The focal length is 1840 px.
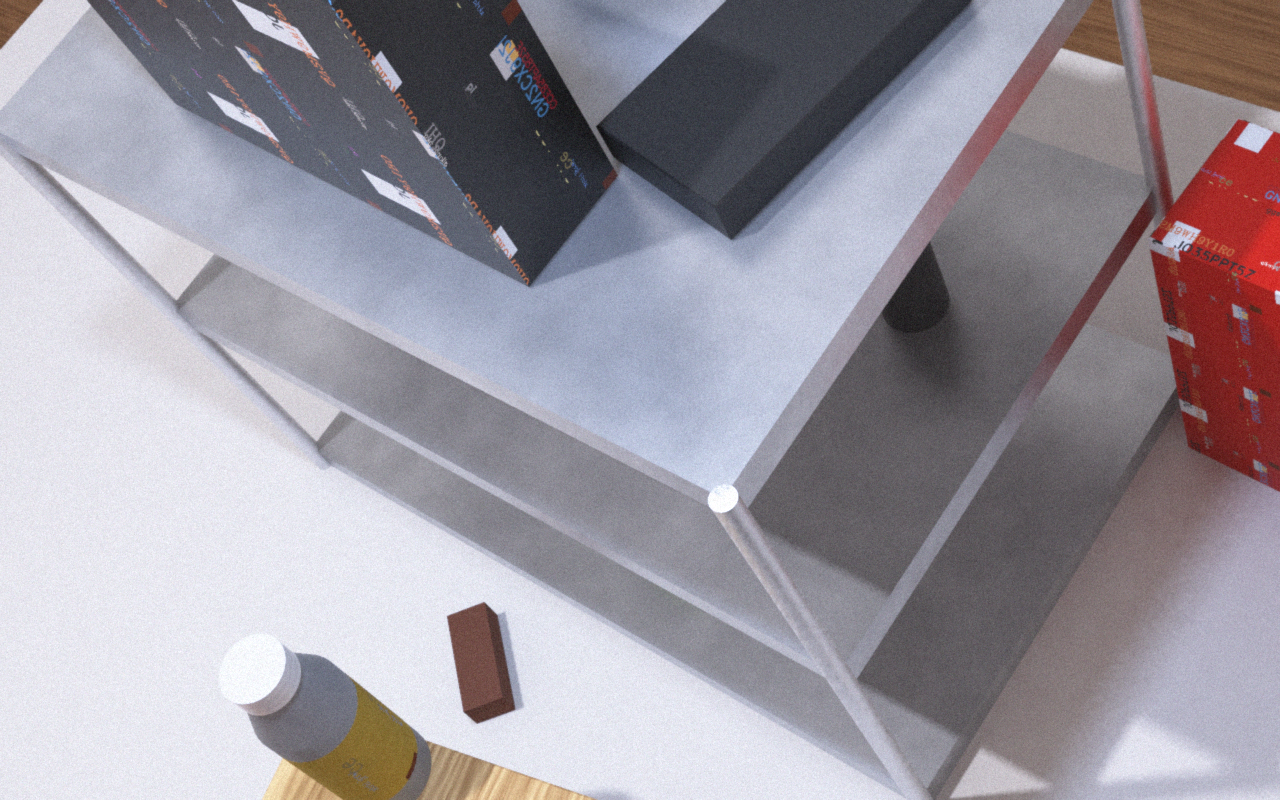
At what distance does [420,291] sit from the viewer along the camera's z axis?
692 mm

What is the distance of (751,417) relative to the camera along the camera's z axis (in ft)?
2.015

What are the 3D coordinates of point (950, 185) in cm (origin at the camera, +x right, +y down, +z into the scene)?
(10.9, -7.5, 64.4)

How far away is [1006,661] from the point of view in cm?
87.1

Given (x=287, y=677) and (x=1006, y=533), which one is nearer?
(x=287, y=677)

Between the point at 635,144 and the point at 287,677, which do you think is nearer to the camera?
the point at 635,144

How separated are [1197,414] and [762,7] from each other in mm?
331

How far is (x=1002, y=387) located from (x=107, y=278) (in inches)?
27.52

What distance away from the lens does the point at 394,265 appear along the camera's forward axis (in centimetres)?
70.4

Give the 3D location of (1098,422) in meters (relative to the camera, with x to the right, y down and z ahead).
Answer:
(0.229, 0.011, 0.916)

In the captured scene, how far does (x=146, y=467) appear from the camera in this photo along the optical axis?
1.140m

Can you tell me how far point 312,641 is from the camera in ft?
3.385

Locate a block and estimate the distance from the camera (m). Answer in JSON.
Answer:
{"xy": [480, 663], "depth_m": 0.966}

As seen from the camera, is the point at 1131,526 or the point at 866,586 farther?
the point at 1131,526

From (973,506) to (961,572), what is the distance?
0.119 ft

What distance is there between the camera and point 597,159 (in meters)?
0.674

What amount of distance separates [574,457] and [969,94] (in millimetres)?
261

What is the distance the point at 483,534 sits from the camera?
1008 mm
